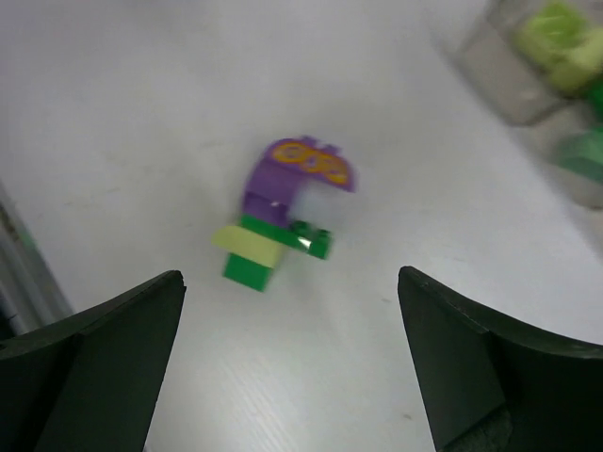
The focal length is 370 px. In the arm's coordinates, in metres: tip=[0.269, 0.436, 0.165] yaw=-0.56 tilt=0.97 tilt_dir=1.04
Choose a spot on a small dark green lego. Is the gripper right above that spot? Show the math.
Small dark green lego: pixel (241, 270)
Spot straight below the gripper: (303, 271)
Offset right in the picture ≈ -0.042 m
Offset up in the picture ≈ 0.001 m
Picture right, in the arm's axes = (cos(yaw), sin(yaw)) = (cos(-0.56), sin(-0.56)) = (0.847, -0.531)
Picture up, in the arm's axes = (-sin(yaw), cos(yaw)) = (0.531, 0.847)
Move = offset right × picture right + offset up × picture up = -0.042 × (0.847, -0.531) + 0.001 × (0.531, 0.847) = (-0.035, 0.023) m
Goal = tip + move = (0.269, 0.436) + (-0.035, 0.023) = (0.234, 0.459) m
Distance to move = √((-0.035)² + 0.023²) = 0.042 m
Lined up (within 0.02 m)? 0.042 ≥ 0.02, so no
